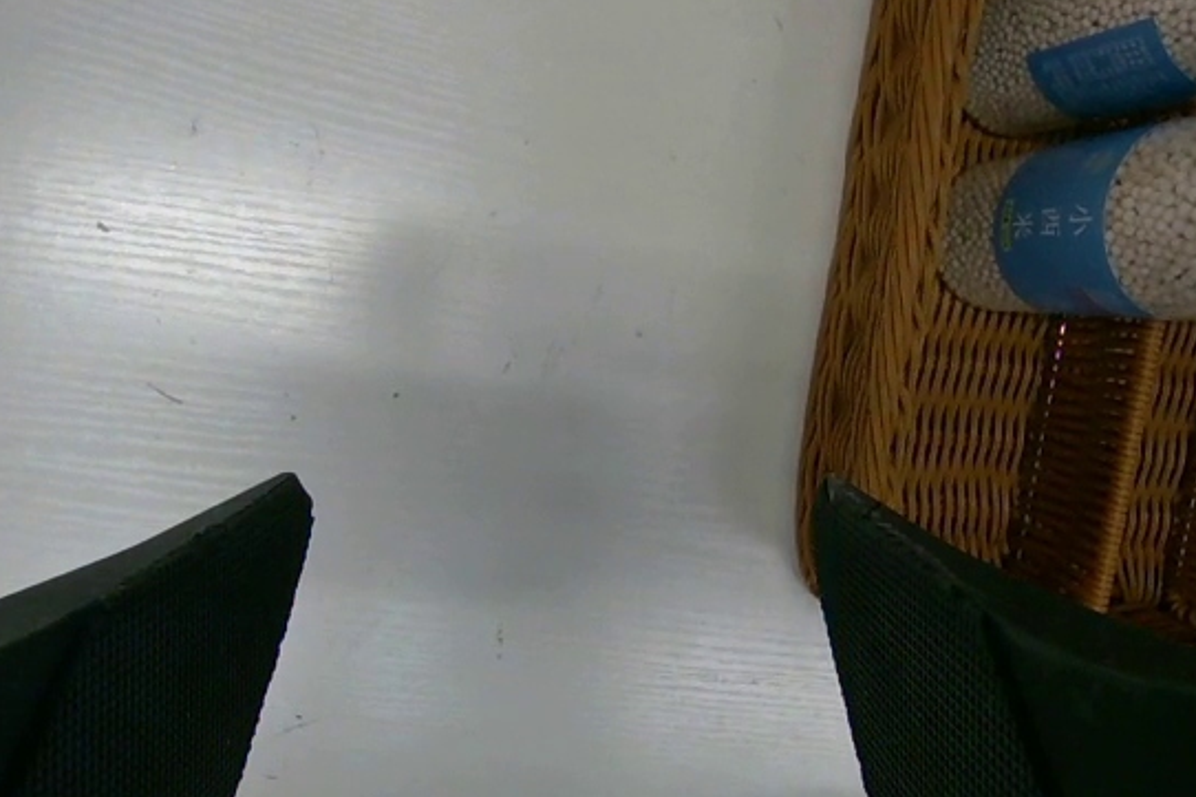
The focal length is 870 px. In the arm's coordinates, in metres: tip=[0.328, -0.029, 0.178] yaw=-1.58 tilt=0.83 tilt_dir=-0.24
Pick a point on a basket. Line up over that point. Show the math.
Basket: pixel (1102, 458)
Spot straight below the gripper: (463, 401)
Error right in the image ~ 0.227 m
Error up in the image ~ -0.020 m
Image right, in the arm's axes = (cos(yaw), sin(yaw)) = (cos(-1.58), sin(-1.58)) = (-0.009, -1.000)
Image up, in the arm's axes = (-sin(yaw), cos(yaw)) = (1.000, -0.009)
Move = error right * image right + error up * image up = 0.227 * (-0.009, -1.000) + (-0.020) * (1.000, -0.009) = (-0.022, -0.227) m
Goal = tip + move = (0.328, -0.029) + (-0.022, -0.227) = (0.306, -0.256) m
Length of the move = sqrt((-0.022)**2 + (-0.227)**2) = 0.228 m
Already lined up (within 0.02 m)? 0.228 >= 0.02, so no
